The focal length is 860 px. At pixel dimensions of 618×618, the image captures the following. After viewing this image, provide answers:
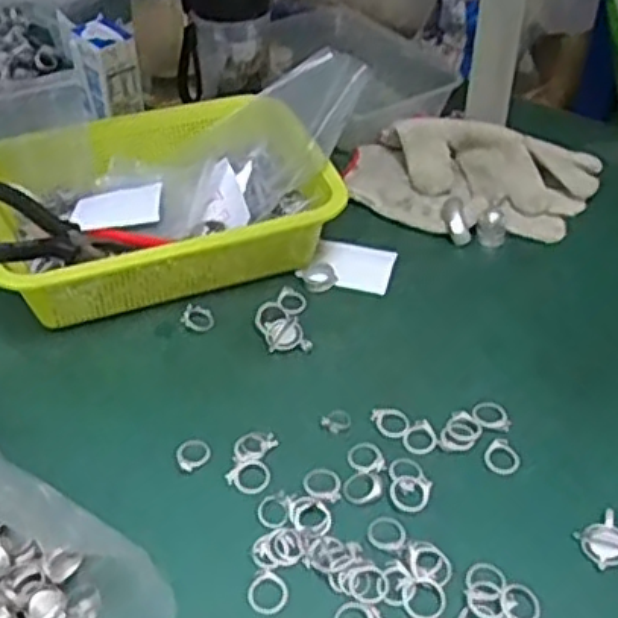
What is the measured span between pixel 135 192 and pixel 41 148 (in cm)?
8.7

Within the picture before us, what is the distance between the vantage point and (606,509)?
50.8cm

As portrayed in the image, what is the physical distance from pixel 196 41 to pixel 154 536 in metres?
0.46

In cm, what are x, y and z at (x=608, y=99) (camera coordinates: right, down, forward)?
(72.9, -51.1, 210.4)

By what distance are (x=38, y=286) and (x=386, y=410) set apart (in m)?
0.25

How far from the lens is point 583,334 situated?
0.65m

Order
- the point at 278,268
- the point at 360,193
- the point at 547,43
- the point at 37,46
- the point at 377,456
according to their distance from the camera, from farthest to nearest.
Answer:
1. the point at 547,43
2. the point at 37,46
3. the point at 360,193
4. the point at 278,268
5. the point at 377,456

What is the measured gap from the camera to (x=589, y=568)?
487mm

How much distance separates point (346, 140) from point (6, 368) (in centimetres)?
38.9

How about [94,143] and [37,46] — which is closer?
[94,143]

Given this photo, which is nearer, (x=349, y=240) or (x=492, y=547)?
(x=492, y=547)

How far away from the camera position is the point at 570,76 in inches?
85.34

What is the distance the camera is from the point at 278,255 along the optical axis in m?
0.67

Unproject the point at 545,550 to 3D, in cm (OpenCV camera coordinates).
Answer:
(13.6, 13.8, 49.8)

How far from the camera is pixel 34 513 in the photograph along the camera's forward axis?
486 mm

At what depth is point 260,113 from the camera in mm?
754

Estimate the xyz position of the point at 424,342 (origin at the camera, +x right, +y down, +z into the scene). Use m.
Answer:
(0.083, 0.024, 0.621)

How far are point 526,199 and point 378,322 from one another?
0.20m

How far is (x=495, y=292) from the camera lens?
66.7 centimetres

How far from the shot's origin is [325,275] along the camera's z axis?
0.68m

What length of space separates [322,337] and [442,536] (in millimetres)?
182

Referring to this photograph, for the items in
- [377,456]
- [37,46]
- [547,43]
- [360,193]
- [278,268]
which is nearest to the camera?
[377,456]
